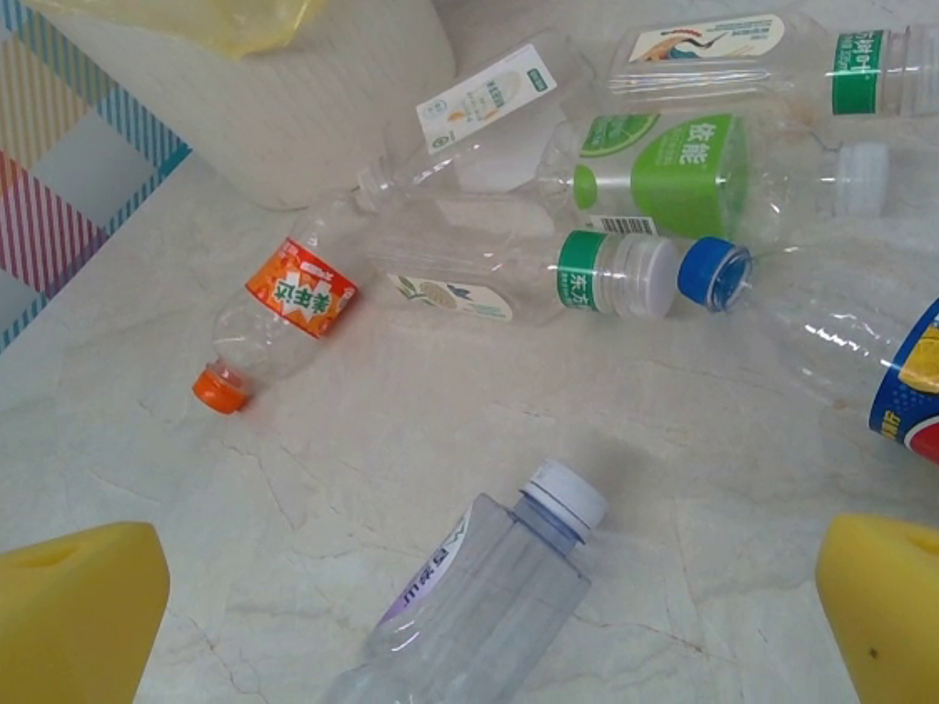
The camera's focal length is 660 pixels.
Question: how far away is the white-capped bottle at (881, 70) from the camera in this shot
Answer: Roughly 12.0 inches from the viewpoint.

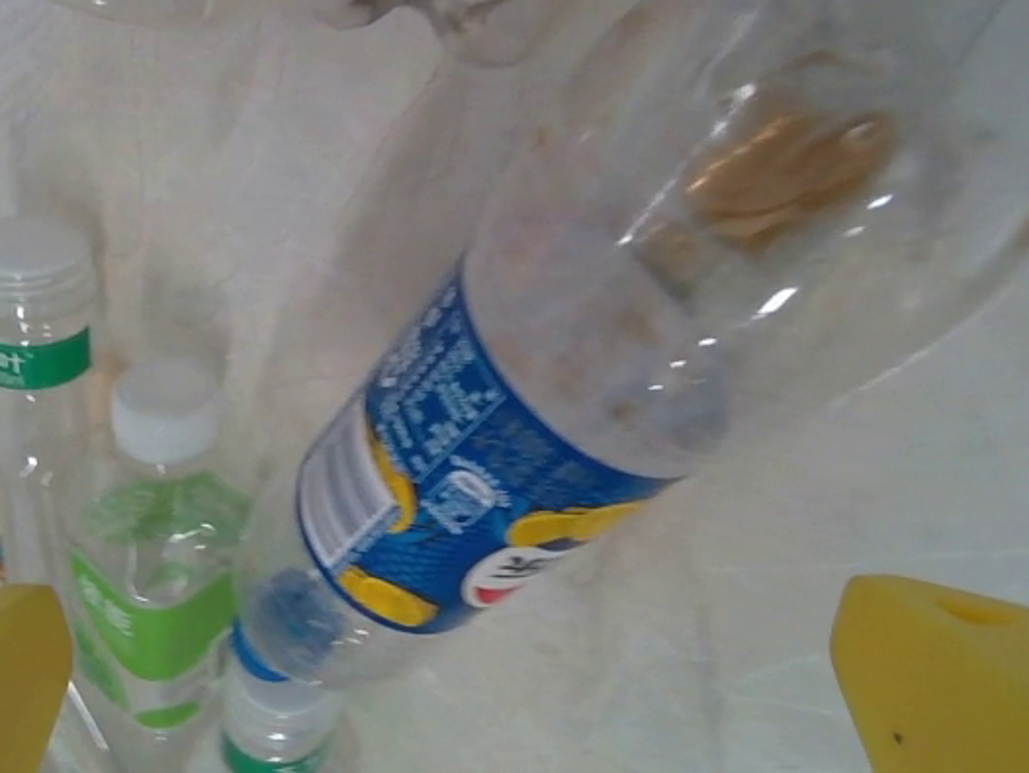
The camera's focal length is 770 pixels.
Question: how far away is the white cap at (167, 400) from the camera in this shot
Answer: Roughly 9.1 inches from the viewpoint.

